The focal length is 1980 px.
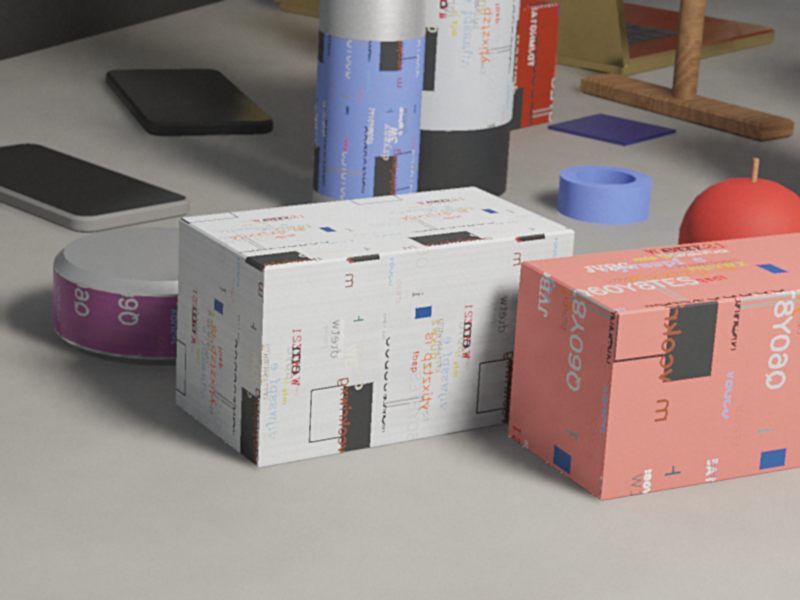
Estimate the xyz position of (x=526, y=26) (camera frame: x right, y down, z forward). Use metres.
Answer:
(0.077, -0.166, 1.198)

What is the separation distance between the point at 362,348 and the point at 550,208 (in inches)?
14.40

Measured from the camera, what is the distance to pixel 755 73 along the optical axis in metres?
1.435

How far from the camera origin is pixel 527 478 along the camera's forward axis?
69.0 cm

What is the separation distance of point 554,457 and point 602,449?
32 mm

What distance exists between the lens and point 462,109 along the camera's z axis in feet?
3.358

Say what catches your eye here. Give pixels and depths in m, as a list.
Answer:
- phone (187, 102): 1.205 m
- box (353, 320): 0.688 m

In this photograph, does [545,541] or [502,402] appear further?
[502,402]

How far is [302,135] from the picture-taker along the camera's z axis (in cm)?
117.3

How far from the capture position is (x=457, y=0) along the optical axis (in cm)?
100.5

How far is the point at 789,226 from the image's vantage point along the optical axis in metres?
0.865

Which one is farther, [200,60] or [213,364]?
[200,60]

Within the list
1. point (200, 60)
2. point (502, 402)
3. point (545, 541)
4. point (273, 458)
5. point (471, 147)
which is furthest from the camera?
point (200, 60)

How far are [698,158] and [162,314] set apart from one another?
1.606 ft

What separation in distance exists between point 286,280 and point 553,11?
588mm

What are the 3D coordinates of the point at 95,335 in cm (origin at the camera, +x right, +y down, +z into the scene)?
(-12.0, 1.4, 77.7)

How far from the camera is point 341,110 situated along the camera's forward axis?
96.5 cm

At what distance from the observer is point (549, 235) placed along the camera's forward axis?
723 millimetres
